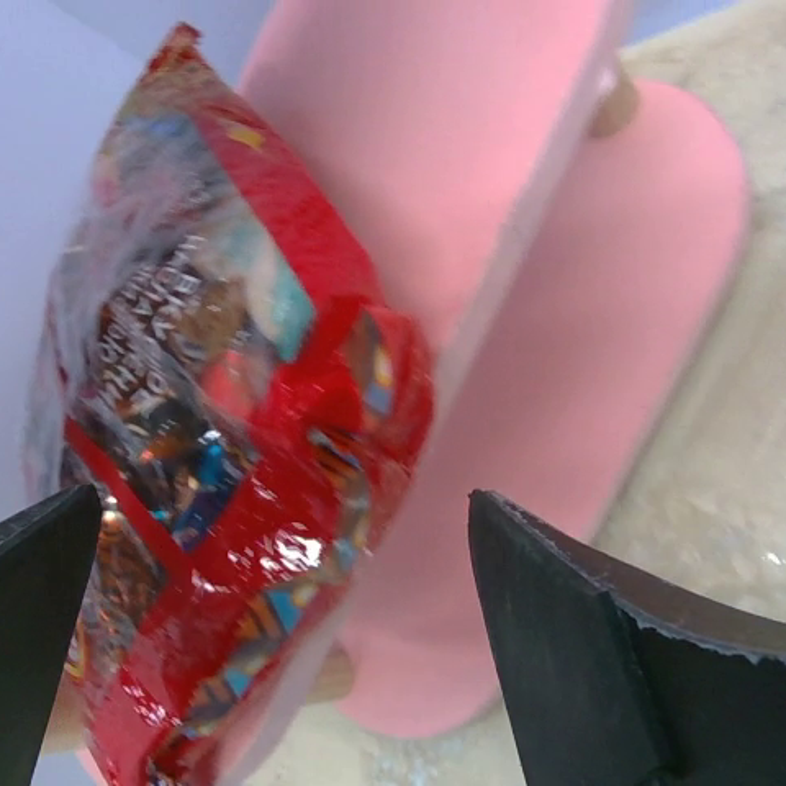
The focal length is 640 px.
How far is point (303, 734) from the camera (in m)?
0.433
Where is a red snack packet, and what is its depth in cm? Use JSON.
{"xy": [234, 385], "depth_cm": 15.6}
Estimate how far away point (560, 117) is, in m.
0.176
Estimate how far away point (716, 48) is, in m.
0.342
